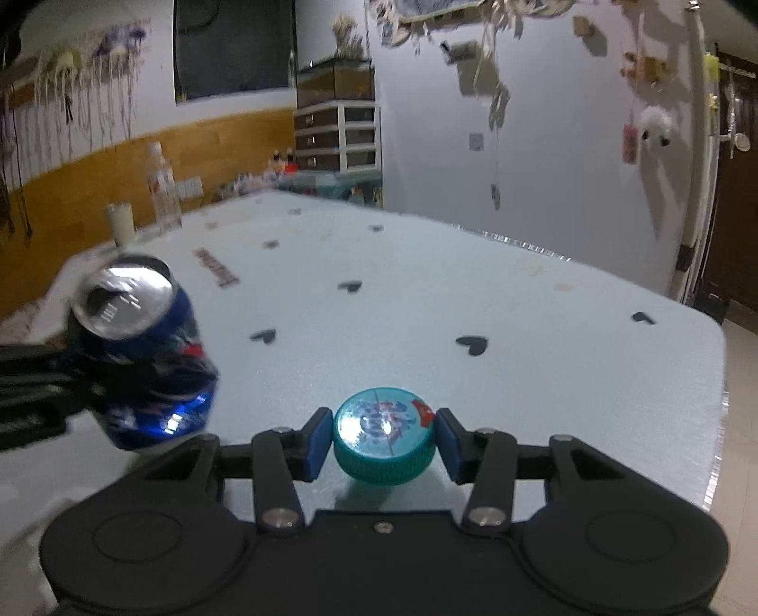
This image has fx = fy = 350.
<question>If a divider were set up midway between the white cup at (121,223) and the teal bottle cap at (384,441), which compartment would the white cup at (121,223) end up in, from the camera's view: left or right?</question>
<answer>left</answer>
<question>Suppose the white cup at (121,223) and a cup placed at the exact middle of the image trade positions. Which way does the cup travel, right or left?</question>
<answer>left</answer>
<question>Towing the white cup at (121,223) and the teal bottle cap at (384,441) away from the lens together, is the teal bottle cap at (384,441) the trailing one?</question>
<answer>yes</answer>
